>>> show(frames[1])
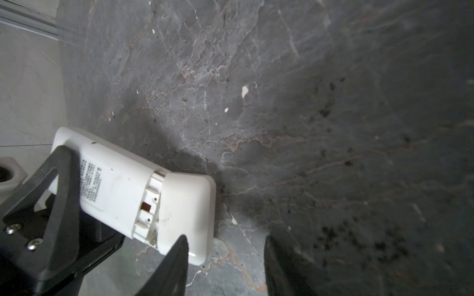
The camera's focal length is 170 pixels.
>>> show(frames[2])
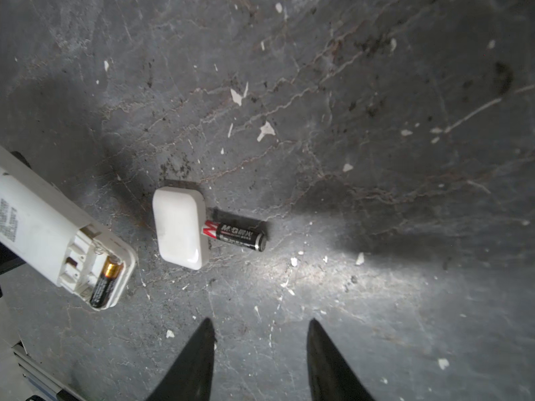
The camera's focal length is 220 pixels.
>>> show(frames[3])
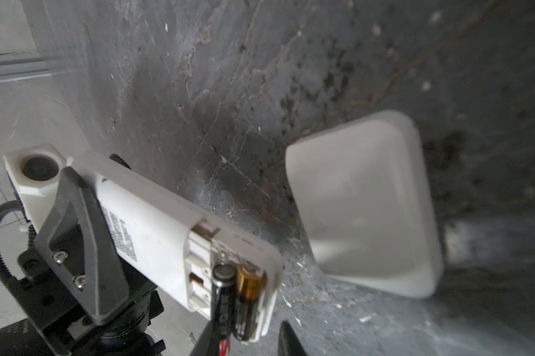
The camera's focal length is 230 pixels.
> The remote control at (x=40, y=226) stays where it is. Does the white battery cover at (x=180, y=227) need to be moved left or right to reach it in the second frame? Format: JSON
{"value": "left"}
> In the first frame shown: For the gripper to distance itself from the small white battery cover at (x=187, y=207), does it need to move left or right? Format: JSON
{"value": "right"}
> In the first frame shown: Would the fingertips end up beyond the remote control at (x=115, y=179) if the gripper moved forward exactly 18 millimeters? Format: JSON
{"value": false}
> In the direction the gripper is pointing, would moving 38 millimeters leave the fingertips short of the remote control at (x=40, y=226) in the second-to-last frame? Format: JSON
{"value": true}
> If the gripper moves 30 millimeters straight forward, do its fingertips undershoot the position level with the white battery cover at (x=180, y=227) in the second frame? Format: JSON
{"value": true}
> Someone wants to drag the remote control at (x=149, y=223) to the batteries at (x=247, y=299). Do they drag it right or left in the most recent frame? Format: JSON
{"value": "right"}
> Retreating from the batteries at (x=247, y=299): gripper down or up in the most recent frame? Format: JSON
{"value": "down"}
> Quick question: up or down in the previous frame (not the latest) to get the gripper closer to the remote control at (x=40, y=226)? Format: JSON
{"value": "up"}
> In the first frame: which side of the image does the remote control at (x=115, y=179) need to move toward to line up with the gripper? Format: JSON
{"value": "right"}
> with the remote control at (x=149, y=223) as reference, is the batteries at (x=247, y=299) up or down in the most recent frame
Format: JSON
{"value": "down"}
